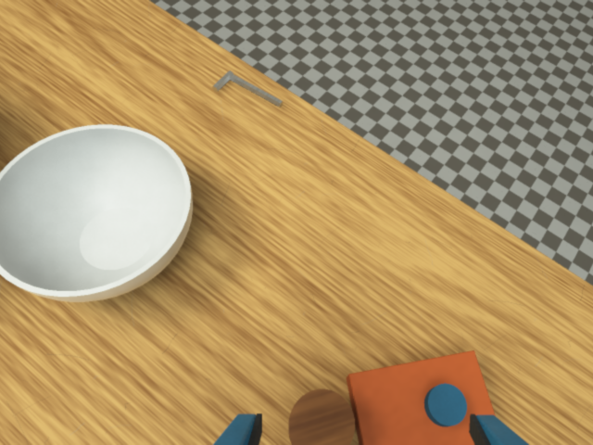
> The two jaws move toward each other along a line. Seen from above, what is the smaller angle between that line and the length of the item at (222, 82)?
Roughly 31 degrees.
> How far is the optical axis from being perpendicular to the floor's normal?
Roughly 62 degrees.
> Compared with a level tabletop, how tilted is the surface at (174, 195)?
Roughly 53 degrees.
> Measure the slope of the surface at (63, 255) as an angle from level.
Roughly 36 degrees.
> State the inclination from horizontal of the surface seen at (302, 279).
Roughly 0 degrees.
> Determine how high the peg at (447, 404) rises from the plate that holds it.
Roughly 0.7 cm.
